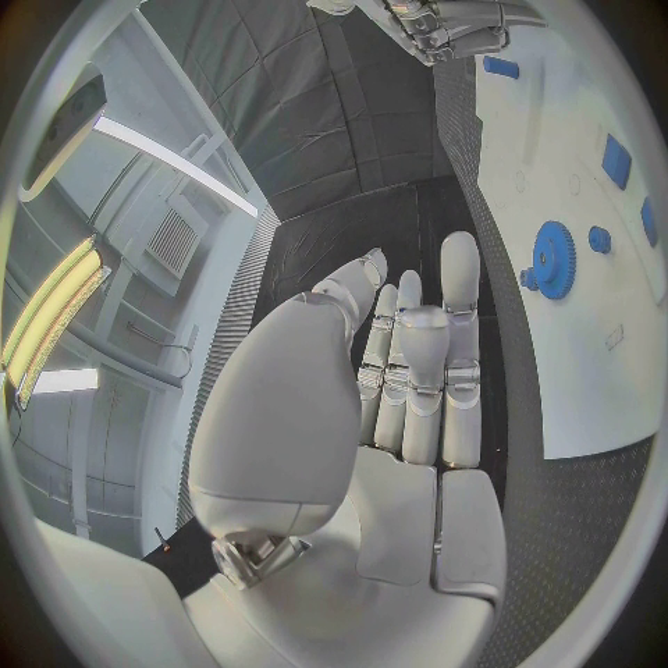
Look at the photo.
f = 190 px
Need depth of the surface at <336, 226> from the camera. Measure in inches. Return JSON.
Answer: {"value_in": 42.8}
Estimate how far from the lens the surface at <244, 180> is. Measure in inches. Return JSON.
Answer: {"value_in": 84.5}
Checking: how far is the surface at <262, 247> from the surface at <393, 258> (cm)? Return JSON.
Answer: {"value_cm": 104.8}
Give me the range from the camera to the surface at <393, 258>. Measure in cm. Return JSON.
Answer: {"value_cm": 84.8}
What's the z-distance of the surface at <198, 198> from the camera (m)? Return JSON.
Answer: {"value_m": 1.521}
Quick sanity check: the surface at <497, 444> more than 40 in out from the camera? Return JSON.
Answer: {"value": false}
